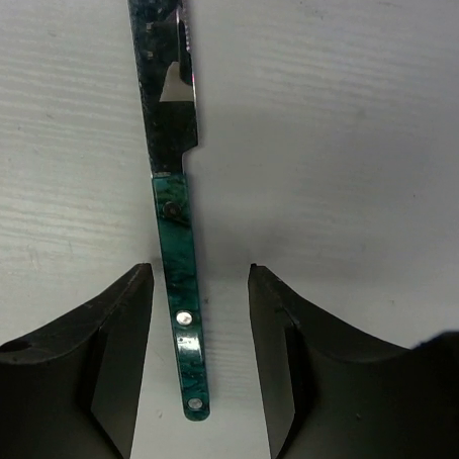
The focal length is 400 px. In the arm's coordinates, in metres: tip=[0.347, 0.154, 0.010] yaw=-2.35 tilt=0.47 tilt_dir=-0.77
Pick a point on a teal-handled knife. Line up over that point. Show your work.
Teal-handled knife: at (156, 2)
Going straight down, the gripper lands at: (198, 272)
Gap right in the image ≈ -0.011 m
Gap up in the image ≈ 0.090 m
Image right, in the arm's axes = (cos(yaw), sin(yaw)) = (cos(-2.35), sin(-2.35)) = (-0.703, -0.711)
Image up, in the arm's axes = (-sin(yaw), cos(yaw)) = (0.711, -0.703)
Move = gap right × image right + gap up × image up = -0.011 × (-0.703, -0.711) + 0.090 × (0.711, -0.703) = (0.072, -0.055) m
Target = tip + move = (0.347, 0.154) + (0.072, -0.055) = (0.419, 0.099) m
Distance to move = √(0.072² + (-0.055)²) = 0.091 m
Lined up before moving (within 0.02 m)? 0.091 ≥ 0.02, so no
